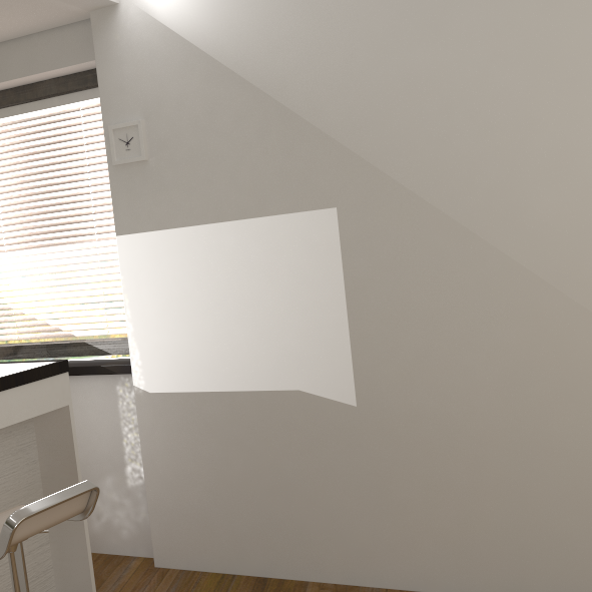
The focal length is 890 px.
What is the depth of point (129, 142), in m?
4.066
